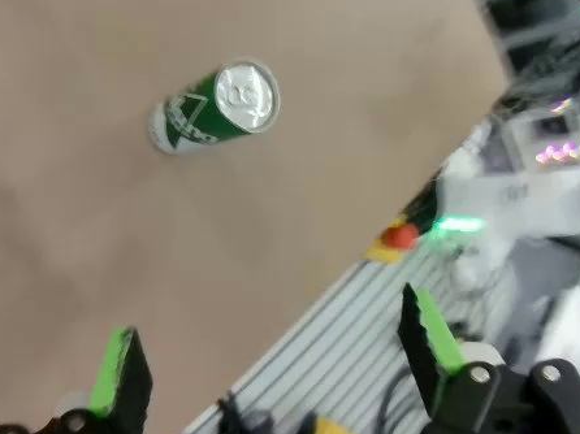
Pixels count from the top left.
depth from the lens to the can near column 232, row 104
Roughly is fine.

About 31 centimetres from the camera.

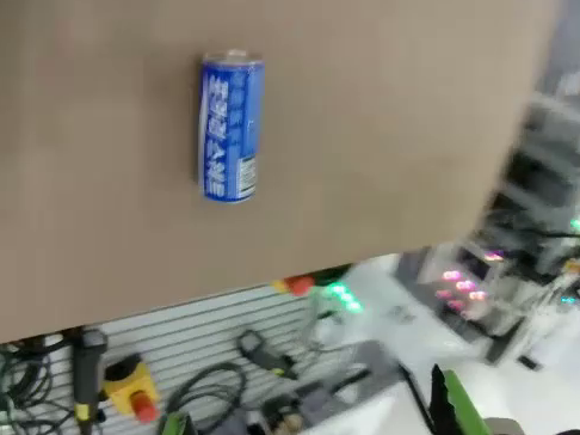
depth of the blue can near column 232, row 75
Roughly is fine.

About 32 centimetres from the camera.

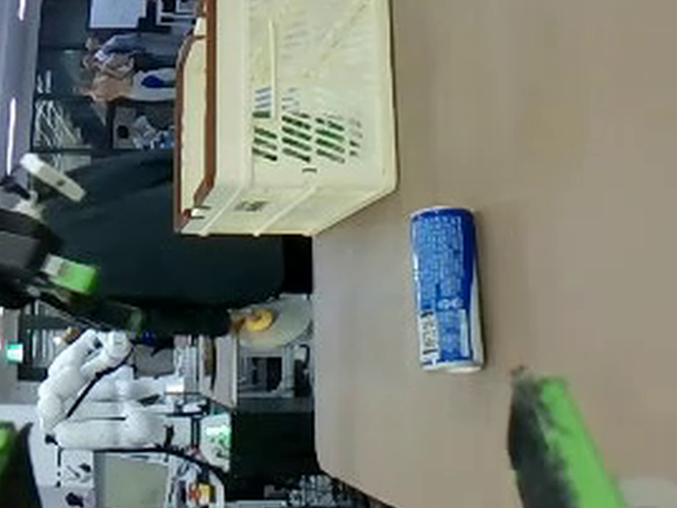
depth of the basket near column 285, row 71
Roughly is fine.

About 95 centimetres from the camera.

